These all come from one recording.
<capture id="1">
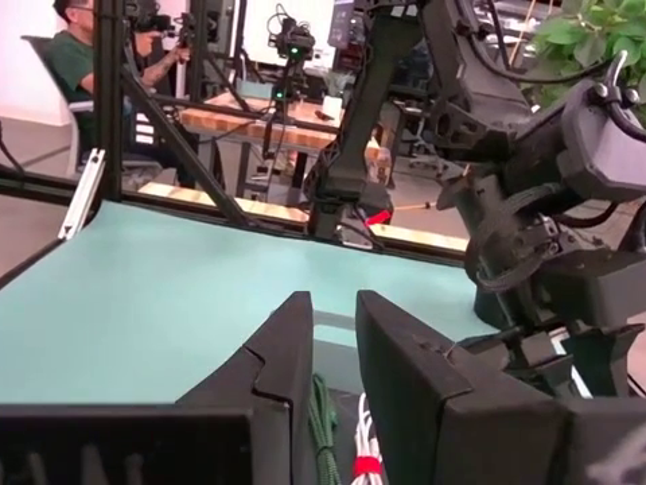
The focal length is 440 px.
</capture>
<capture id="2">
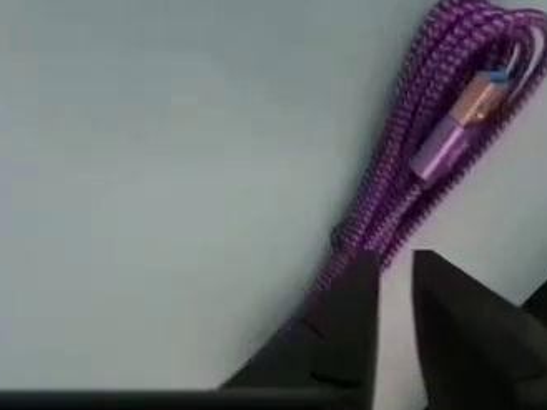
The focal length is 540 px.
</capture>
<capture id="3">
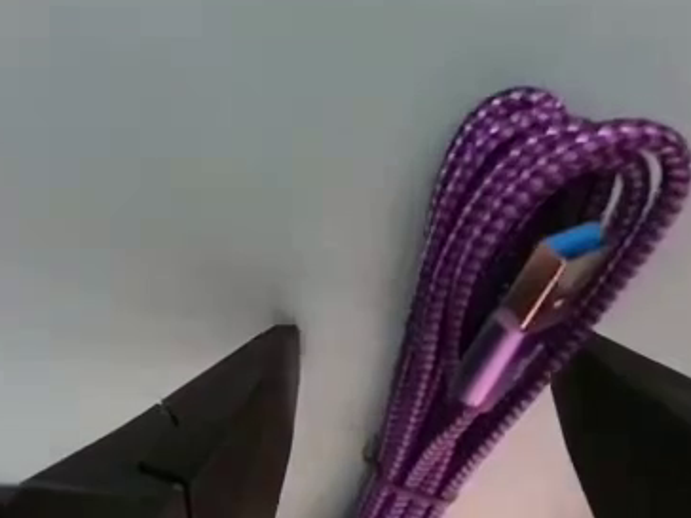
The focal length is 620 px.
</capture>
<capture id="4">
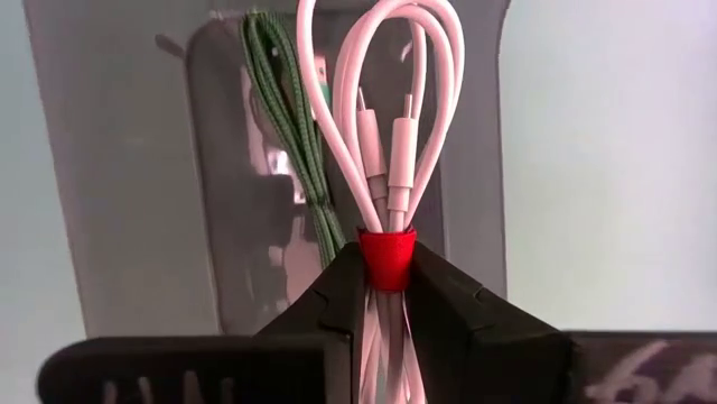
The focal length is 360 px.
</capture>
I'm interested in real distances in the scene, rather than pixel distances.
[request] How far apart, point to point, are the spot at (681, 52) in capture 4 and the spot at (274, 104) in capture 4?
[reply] Around 0.197 m, point to point.
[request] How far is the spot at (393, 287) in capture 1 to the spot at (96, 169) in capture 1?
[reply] Close to 0.487 m.
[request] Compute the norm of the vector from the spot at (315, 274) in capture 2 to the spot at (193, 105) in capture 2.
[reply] About 0.072 m, straight-line.
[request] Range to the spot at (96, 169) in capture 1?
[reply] Depth: 0.658 m.
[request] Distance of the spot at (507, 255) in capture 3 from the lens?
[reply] The camera is 0.090 m from the spot at (507, 255) in capture 3.
